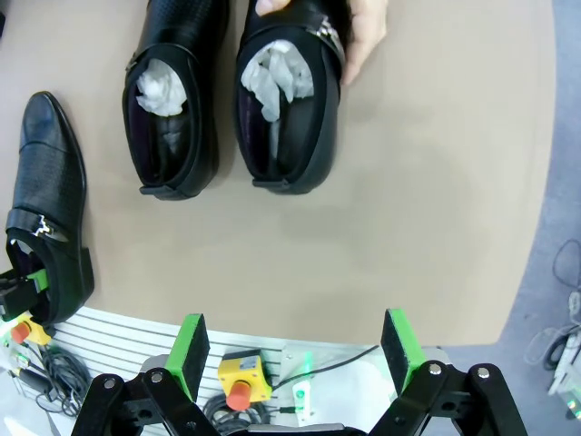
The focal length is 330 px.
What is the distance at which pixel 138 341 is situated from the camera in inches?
22.13

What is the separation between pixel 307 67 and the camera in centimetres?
22.1

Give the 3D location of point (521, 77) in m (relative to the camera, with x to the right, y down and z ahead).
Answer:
(0.263, -0.168, 0.282)

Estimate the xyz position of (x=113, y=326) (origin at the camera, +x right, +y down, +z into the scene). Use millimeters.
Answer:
(-347, 198, 558)

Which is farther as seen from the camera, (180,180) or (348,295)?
(348,295)

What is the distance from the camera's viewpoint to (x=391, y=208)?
0.335 m

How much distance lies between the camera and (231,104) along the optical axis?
311 millimetres

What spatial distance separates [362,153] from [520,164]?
0.194m

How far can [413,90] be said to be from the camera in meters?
0.298

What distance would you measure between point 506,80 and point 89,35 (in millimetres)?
479

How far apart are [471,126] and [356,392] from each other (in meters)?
0.427

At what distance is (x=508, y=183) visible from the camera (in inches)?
12.55

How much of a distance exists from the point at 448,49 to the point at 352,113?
130 millimetres

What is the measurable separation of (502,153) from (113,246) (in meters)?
0.469

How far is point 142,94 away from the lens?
0.243 metres

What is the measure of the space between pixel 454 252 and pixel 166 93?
0.337m

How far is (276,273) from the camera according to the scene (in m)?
0.362

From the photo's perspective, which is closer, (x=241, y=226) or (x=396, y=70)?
(x=396, y=70)

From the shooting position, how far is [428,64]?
11.36 inches

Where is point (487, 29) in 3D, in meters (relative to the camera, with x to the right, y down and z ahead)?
(0.216, -0.216, 0.270)
